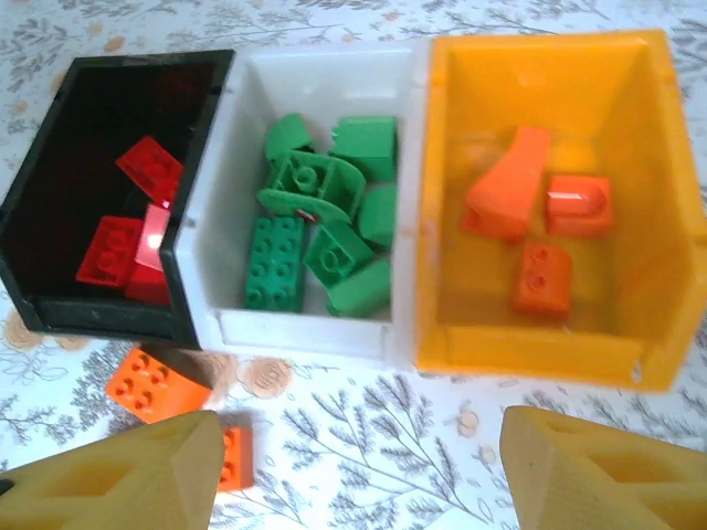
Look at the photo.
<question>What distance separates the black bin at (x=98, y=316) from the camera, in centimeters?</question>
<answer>25.4 cm</answer>
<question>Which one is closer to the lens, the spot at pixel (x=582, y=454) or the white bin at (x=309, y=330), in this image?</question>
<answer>the spot at pixel (x=582, y=454)</answer>
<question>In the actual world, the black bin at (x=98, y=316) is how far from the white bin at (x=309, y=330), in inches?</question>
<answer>5.2 in</answer>
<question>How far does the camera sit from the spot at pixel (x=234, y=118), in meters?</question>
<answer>0.249 m</answer>
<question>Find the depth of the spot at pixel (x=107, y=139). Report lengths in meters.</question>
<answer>0.311 m</answer>
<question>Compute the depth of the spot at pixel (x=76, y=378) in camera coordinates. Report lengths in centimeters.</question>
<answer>28.5 cm</answer>
